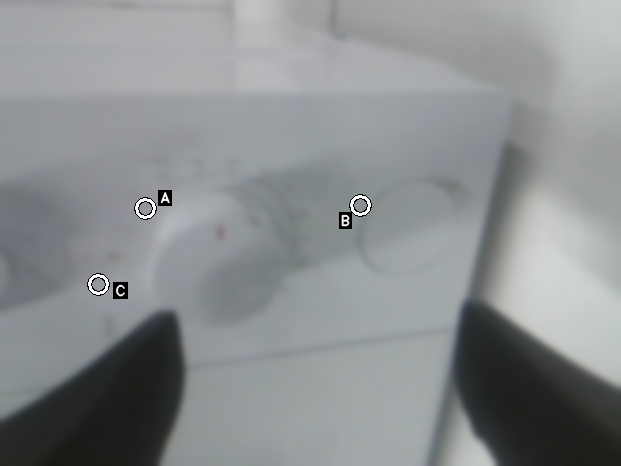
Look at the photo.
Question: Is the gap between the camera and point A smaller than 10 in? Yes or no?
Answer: Yes.

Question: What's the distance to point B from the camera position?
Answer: 5.9 in.

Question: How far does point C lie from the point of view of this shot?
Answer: 5.5 in.

